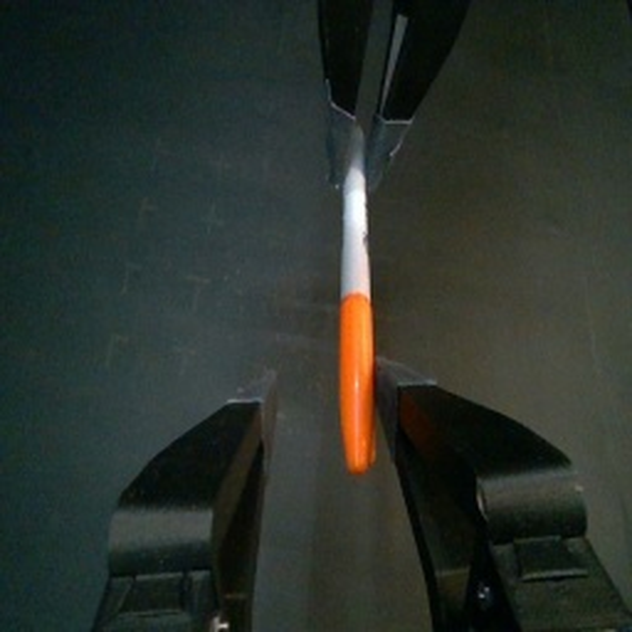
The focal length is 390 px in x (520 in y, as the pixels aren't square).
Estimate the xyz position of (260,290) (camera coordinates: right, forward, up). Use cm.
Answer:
(-4.0, 28.5, 1.7)

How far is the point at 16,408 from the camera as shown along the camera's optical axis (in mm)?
246

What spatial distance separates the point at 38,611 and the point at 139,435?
86 millimetres

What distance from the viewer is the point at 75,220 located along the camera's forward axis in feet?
0.940

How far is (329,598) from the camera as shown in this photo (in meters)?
0.233

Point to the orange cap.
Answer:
(354,386)

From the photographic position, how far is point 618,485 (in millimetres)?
272

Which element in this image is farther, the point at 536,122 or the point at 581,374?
the point at 536,122

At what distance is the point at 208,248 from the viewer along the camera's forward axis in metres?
0.291

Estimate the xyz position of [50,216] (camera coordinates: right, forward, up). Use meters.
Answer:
(-0.198, 0.286, 0.058)

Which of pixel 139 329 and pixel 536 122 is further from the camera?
pixel 536 122

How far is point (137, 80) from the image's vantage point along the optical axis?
1.079 ft

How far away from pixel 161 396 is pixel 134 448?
0.095 ft

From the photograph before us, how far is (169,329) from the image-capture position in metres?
0.270

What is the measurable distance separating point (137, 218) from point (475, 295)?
265mm

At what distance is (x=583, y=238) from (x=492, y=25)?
195mm

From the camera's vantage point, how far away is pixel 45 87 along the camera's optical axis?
31.8cm

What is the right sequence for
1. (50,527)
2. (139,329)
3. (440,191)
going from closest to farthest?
(50,527) → (139,329) → (440,191)
